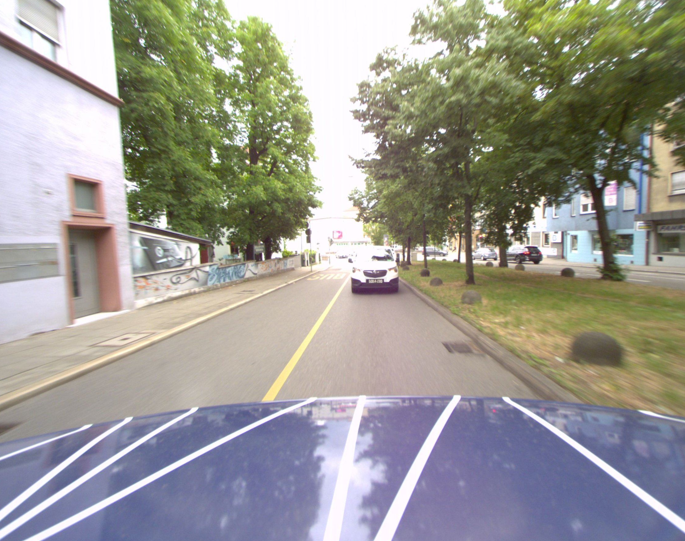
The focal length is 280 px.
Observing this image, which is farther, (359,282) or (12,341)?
(359,282)

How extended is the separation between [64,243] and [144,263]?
96.8 inches

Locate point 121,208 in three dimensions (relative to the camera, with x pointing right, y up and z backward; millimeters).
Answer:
(-5873, 1676, -7922)

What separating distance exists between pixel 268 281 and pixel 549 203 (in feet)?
46.4

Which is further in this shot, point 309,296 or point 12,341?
point 309,296

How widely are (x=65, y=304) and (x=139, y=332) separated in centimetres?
168

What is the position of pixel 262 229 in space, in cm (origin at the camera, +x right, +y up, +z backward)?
(-623, 328, -2277)

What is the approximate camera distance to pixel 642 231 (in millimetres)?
17002

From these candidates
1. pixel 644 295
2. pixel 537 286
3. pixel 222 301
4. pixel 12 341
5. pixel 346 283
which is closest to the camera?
pixel 12 341

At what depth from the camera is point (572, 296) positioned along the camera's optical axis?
6653 millimetres

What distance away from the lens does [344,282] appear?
51.0 feet

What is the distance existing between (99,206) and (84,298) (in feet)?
7.53

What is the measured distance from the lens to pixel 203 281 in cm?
1189

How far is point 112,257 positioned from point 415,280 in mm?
9869

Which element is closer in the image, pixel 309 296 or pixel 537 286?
pixel 537 286

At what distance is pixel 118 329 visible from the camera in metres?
6.81

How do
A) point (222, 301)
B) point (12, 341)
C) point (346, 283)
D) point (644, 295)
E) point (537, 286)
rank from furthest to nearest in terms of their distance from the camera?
point (346, 283)
point (222, 301)
point (537, 286)
point (644, 295)
point (12, 341)

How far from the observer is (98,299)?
7.74 m

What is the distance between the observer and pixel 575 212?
23.0 meters

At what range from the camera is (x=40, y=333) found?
20.3 ft

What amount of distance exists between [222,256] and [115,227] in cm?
2382

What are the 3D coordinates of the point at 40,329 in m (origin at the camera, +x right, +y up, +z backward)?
(-6.03, -1.17, -6.20)

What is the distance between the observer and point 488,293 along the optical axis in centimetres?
757
